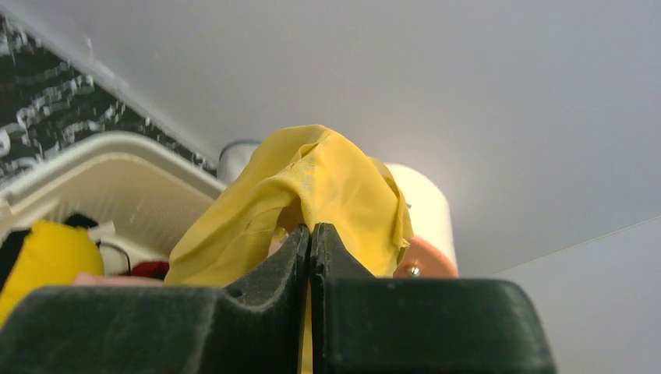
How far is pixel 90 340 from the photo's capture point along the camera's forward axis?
0.097 ft

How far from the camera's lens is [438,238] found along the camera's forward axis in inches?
19.35

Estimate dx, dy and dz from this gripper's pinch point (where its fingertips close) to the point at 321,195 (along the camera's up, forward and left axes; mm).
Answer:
(15, 8, -4)

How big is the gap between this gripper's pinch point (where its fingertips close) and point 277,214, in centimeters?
1.6

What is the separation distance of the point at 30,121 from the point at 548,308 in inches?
32.33

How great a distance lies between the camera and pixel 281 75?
0.523 metres

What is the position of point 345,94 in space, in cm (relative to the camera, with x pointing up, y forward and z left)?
(14.8, 52.2, -2.3)

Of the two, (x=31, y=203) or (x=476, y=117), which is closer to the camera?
(x=31, y=203)

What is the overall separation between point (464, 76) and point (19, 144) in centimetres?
60.2

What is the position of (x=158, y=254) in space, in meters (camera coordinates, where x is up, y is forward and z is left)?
(-0.086, 0.451, 0.231)

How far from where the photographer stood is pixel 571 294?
1.735 ft

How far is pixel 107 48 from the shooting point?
54.7 centimetres

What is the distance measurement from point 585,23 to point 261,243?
47.3 centimetres

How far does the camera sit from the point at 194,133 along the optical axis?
617 mm

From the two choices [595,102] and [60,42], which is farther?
[60,42]

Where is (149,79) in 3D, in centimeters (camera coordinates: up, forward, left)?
(18.9, 56.9, 30.8)

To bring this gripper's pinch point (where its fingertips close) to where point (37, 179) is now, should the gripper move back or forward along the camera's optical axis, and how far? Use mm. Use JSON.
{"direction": "forward", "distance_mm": 111}

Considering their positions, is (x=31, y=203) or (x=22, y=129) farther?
(x=22, y=129)

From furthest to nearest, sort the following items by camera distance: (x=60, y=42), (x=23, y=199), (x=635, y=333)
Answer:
1. (x=60, y=42)
2. (x=635, y=333)
3. (x=23, y=199)

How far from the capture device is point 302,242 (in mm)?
113

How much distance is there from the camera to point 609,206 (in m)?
0.528

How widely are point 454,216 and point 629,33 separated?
0.349 m

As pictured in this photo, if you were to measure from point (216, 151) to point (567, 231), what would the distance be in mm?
640

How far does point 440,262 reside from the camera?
0.475m

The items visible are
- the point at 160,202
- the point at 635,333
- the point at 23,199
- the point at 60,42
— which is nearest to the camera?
the point at 23,199

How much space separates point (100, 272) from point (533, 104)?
577 millimetres

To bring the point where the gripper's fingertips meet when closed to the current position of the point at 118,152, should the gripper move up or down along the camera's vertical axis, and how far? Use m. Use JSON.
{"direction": "up", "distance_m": 0.054}
